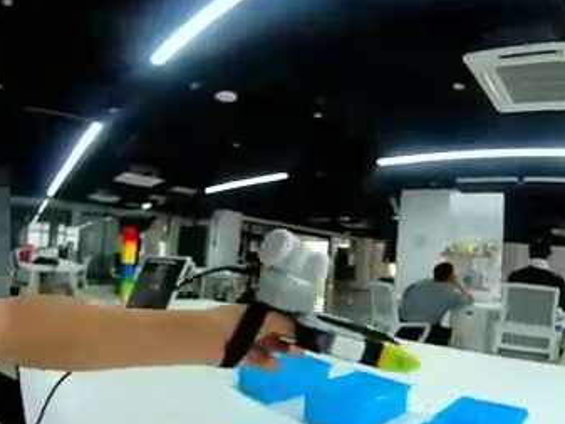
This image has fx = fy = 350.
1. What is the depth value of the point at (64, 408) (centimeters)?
43.8
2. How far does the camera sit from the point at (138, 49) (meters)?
2.787
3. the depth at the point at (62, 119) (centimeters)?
398.6
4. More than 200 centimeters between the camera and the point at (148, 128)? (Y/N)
Y.
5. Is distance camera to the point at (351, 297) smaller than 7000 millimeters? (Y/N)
Y.
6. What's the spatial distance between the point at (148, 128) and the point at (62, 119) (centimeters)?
126.4
